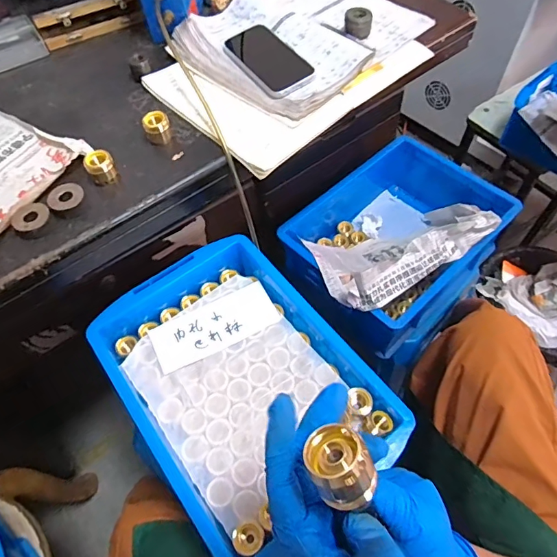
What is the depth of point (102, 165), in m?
0.501
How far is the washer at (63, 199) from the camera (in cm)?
49.7
